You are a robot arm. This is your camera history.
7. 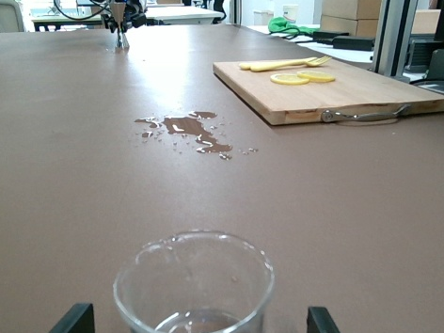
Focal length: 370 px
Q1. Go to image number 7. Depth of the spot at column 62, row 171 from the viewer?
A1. ~12.5 inches

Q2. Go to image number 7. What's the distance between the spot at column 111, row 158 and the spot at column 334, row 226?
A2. ~8.3 inches

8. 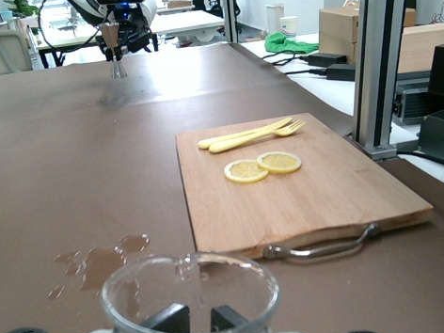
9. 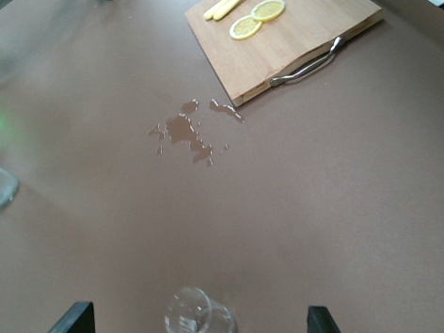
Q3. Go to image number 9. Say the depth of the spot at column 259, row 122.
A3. ~19.9 inches

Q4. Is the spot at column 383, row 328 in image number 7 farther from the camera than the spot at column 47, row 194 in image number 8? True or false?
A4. false

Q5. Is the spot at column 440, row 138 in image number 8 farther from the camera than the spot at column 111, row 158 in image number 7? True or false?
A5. true

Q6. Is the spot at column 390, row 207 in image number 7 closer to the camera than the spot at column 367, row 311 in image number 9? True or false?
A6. true

